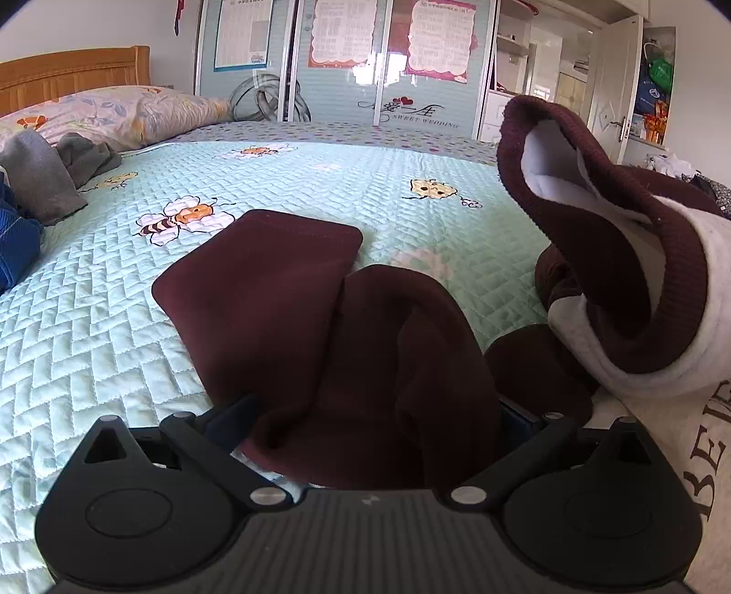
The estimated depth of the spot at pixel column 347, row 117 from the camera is 2.09 metres.
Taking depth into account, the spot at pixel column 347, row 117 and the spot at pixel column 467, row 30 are 1.08 metres apart.
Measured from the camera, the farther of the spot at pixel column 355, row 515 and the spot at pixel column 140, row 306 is the spot at pixel column 140, row 306.
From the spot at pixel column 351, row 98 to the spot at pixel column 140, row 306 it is 2.35 metres.
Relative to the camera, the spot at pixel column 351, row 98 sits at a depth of 2.01 metres.
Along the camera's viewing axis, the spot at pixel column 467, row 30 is 1.63 metres out.
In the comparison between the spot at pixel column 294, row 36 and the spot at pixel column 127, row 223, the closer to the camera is the spot at pixel column 127, row 223.
